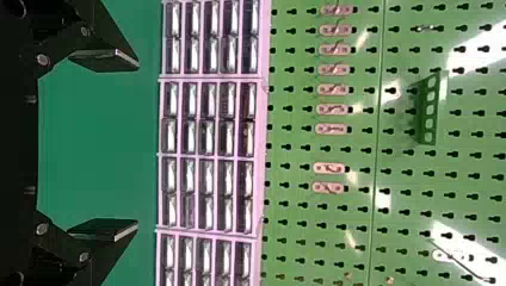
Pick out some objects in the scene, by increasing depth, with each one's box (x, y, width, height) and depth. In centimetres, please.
pink plastic organizer rack: [156, 0, 115, 286], 53.6 cm
green pegboard: [263, 0, 243, 286], 63.3 cm

